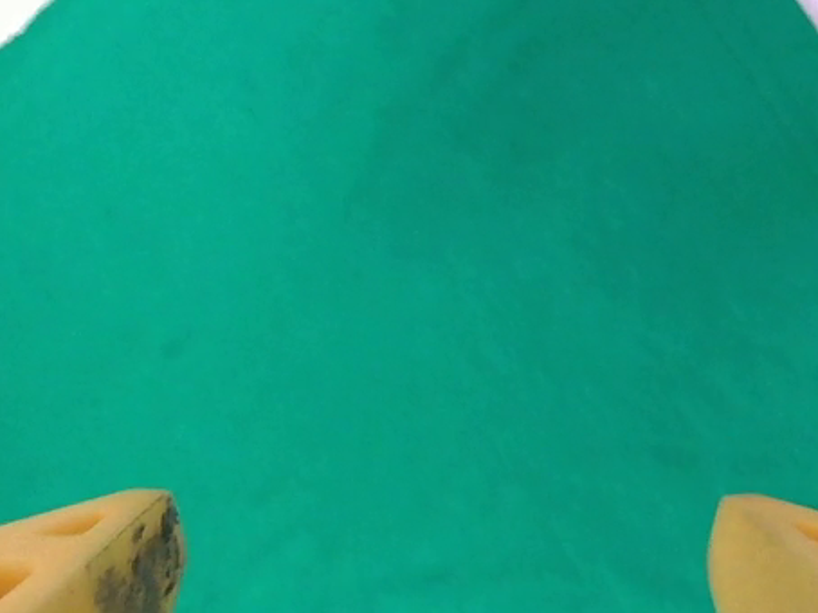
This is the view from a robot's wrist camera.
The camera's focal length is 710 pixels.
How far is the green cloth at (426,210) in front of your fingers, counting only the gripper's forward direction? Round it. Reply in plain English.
Around 15 cm forward.

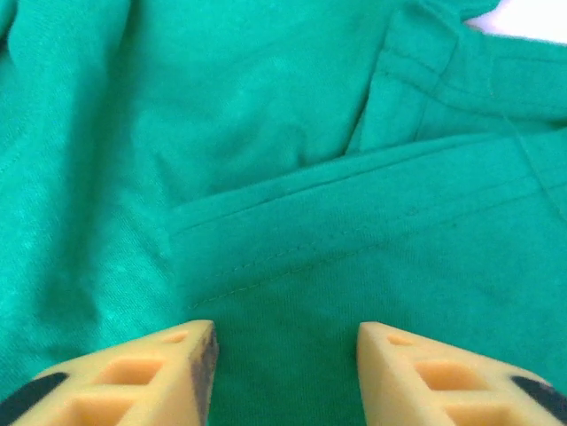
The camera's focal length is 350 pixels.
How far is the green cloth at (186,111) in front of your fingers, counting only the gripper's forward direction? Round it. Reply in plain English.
Around 5 cm forward.

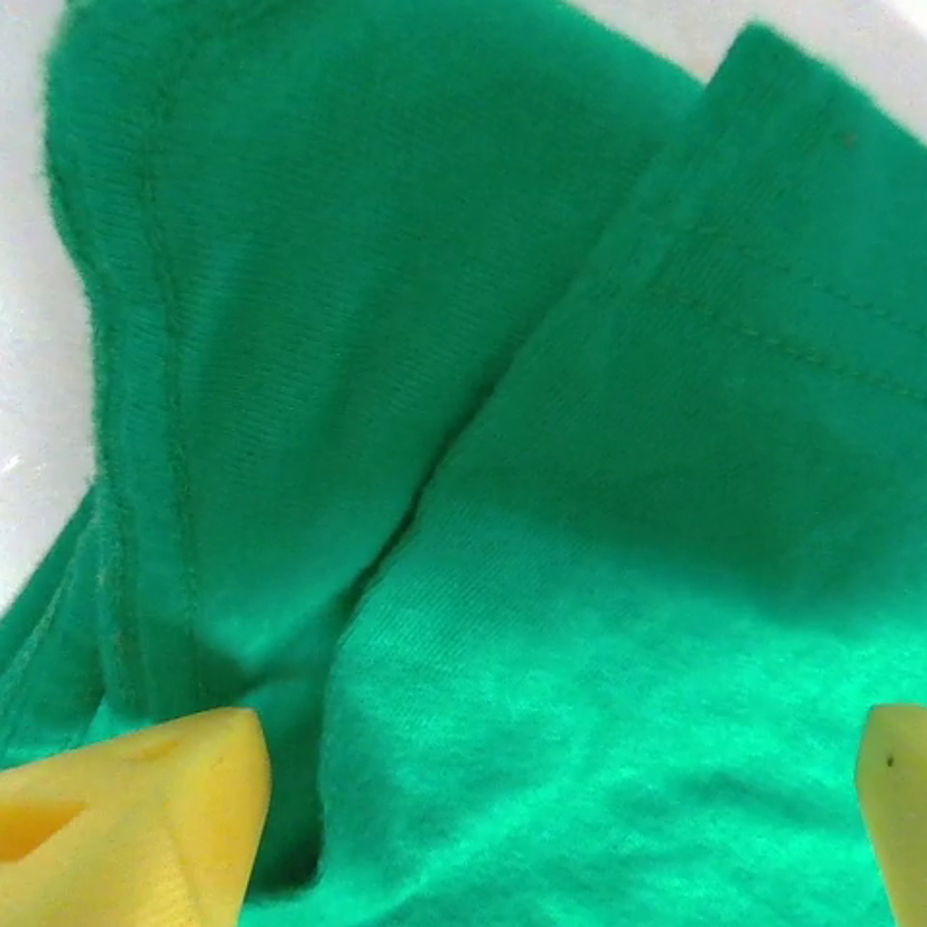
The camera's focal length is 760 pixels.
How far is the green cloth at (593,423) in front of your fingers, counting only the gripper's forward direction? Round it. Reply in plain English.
Around 2 cm forward.

